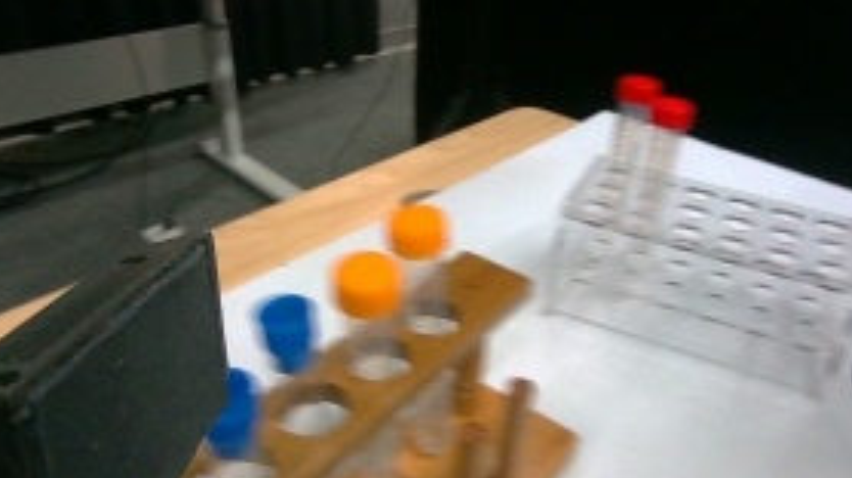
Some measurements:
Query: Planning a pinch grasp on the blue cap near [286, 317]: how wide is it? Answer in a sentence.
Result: From the image, the width of the blue cap near [286, 317] is estimated at 0.013 meters.
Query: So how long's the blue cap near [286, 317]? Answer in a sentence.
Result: The actual length of the blue cap near [286, 317] is close to 0.022 meters.
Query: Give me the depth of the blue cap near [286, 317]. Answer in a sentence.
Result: The blue cap near [286, 317] is at a depth of 0.187 meters.
